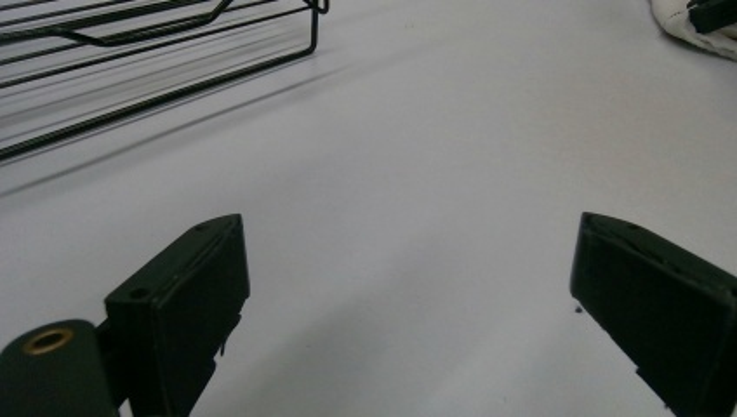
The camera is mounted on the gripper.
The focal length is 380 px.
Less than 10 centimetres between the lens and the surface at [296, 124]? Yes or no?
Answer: No
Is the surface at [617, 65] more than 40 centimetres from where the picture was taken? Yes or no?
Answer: No
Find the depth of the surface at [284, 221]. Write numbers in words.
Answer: Seventeen centimetres
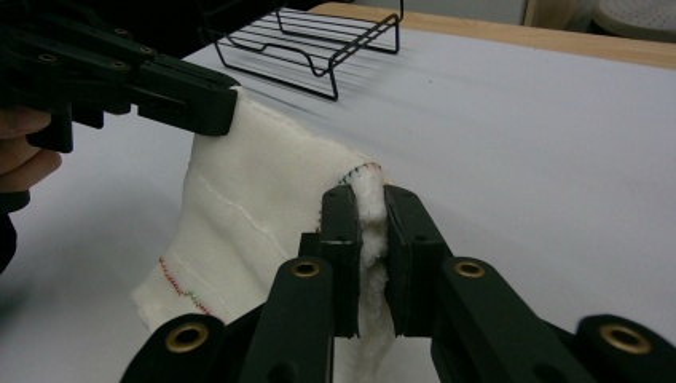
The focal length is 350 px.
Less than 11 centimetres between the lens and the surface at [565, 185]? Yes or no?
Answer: No
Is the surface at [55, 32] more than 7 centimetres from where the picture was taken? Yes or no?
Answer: Yes
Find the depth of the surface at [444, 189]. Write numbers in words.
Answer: Twenty-four centimetres
